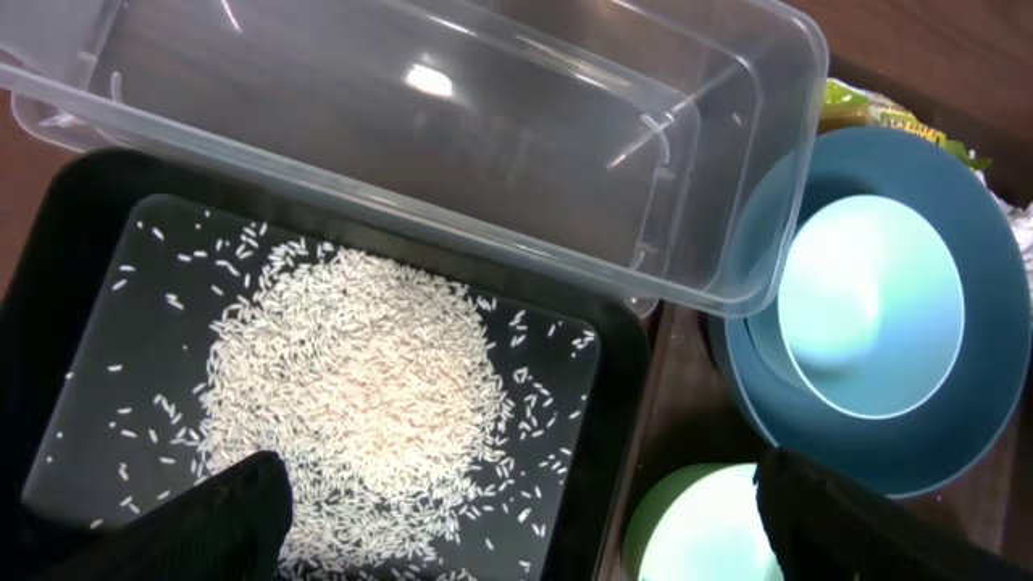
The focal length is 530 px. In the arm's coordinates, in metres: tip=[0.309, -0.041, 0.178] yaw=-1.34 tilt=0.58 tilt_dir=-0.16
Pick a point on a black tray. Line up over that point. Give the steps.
Black tray: at (41, 325)
Where the gripper would land: (433, 382)
Gap right in the image ≈ -0.172 m
Gap up in the image ≈ 0.028 m
Image right, in the arm's axes = (cos(yaw), sin(yaw)) = (cos(-1.34), sin(-1.34)) = (0.229, -0.973)
Image up, in the arm's axes = (-sin(yaw), cos(yaw)) = (0.973, 0.229)
Move = gap right · image right + gap up · image up = -0.172 · (0.229, -0.973) + 0.028 · (0.973, 0.229) = (-0.012, 0.174) m
Goal = tip + move = (0.309, -0.041) + (-0.012, 0.174) = (0.297, 0.133) m
Length of the move = √((-0.012)² + 0.174²) = 0.174 m
Already lined up (within 0.02 m)? 0.174 ≥ 0.02, so no
